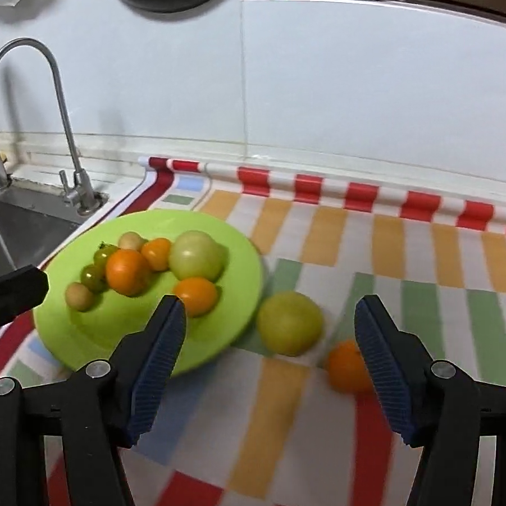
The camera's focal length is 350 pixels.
Nudging the orange @ <347, 367> so it sits nearer the image's vertical centre line means moving it which way, right or left?
Options: right | left
-> left
In pixel coordinates where y counts downward from the top row, which of the pale green fruit @ <197, 255> or the orange @ <347, 367> has the smaller y value?
Options: the orange | the pale green fruit
-> the pale green fruit
Cropping away the half of the image with the orange @ <347, 367>, which half would be kept, right or left?
Options: right | left
-> left
